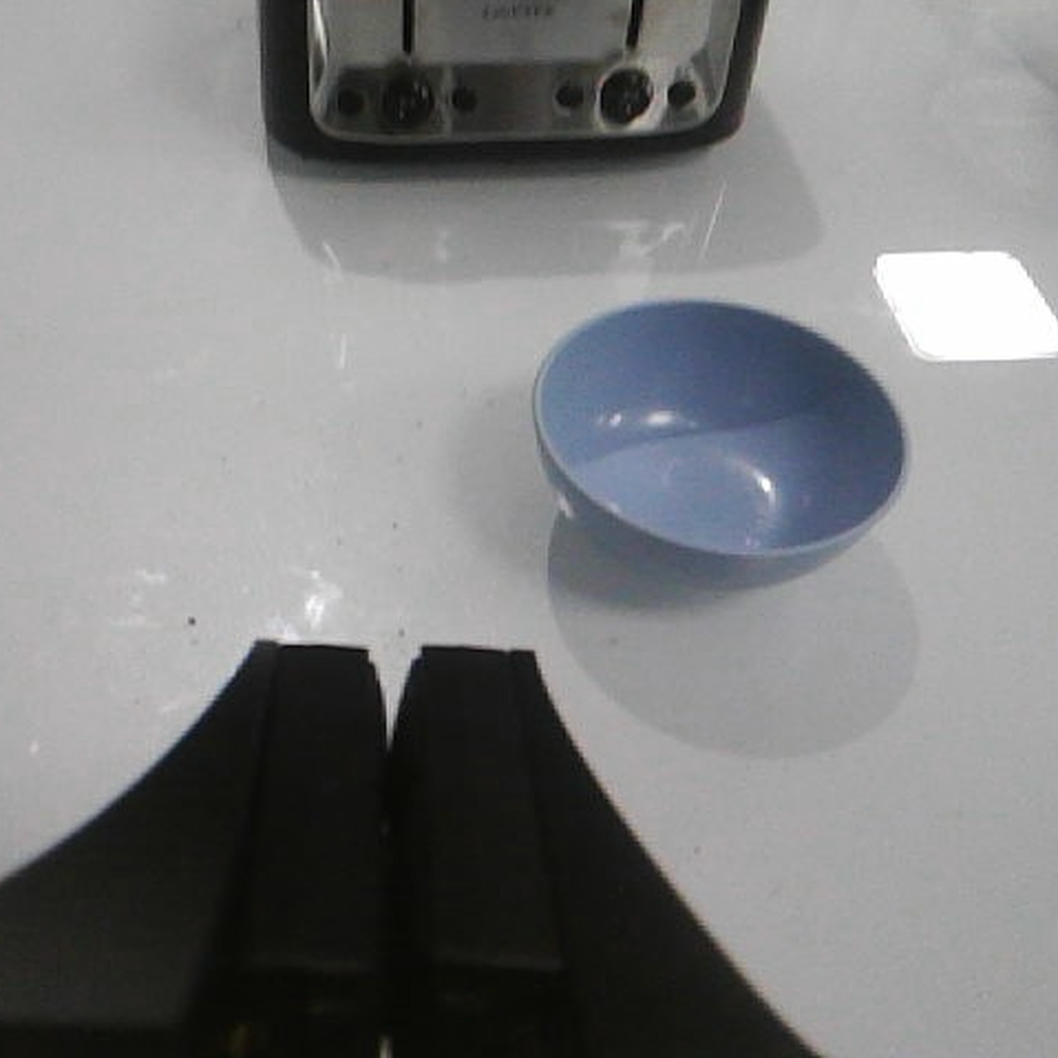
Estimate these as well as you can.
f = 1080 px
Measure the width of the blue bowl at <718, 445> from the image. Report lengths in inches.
5.2
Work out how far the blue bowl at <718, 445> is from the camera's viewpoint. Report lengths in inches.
18.1
